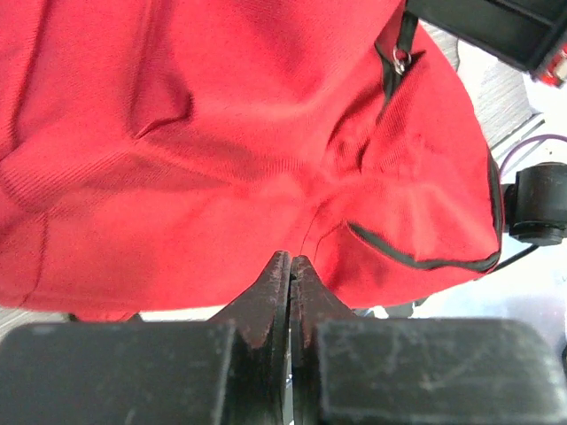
* **the spot at (467, 308) z-depth (cm):** 51.3
* **d(the spot at (204, 280), the spot at (139, 353)) (cm):** 21.5
* **estimated depth of the spot at (471, 236) (cm):** 28.8
